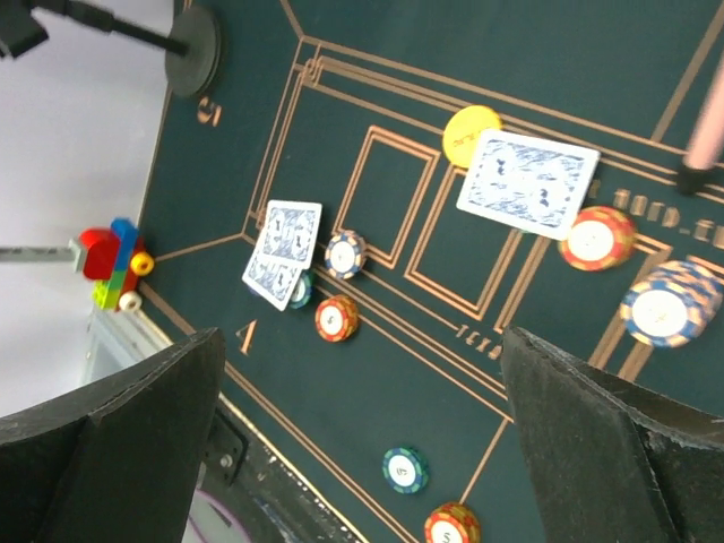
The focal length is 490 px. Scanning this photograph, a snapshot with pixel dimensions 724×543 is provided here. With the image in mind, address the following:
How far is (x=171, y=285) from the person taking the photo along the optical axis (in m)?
0.649

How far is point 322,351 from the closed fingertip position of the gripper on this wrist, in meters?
0.348

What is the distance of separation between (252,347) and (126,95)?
15.51 inches

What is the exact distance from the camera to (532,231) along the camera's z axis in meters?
0.350

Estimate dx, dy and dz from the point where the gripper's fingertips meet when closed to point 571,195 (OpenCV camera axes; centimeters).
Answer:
(14.5, -8.0, 18.8)

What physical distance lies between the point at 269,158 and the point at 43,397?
0.593 meters

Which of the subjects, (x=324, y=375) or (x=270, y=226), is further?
(x=270, y=226)

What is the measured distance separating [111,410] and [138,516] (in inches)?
0.98

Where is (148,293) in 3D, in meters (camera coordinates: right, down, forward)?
(-0.297, 0.031, 0.682)

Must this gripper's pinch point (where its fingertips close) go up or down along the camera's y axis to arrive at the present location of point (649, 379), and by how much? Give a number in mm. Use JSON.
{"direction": "down", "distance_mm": 43}

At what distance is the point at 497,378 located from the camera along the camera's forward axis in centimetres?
38.1

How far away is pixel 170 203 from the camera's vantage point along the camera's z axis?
64.7 centimetres

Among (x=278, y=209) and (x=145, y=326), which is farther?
(x=145, y=326)

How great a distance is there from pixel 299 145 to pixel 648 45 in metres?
0.313

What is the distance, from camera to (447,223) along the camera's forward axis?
0.405 metres

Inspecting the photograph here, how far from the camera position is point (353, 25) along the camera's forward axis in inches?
18.07

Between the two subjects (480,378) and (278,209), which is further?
(278,209)

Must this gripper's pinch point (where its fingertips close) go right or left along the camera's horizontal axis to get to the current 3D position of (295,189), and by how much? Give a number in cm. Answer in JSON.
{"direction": "left", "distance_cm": 6.7}

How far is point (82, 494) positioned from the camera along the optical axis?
0.242 ft

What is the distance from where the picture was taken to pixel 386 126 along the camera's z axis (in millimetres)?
439

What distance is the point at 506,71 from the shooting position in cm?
37.3

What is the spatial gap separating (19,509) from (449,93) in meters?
0.399

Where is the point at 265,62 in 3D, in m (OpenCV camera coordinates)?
(-0.105, -0.225, 0.532)

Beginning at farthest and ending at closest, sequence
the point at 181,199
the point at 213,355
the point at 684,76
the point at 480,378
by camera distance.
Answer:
the point at 181,199 → the point at 480,378 → the point at 684,76 → the point at 213,355

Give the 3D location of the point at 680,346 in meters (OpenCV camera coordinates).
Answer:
(0.202, 0.048, 0.308)

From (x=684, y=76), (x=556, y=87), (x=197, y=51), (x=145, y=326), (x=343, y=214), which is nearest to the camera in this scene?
(x=684, y=76)

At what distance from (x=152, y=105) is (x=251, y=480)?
50.8cm
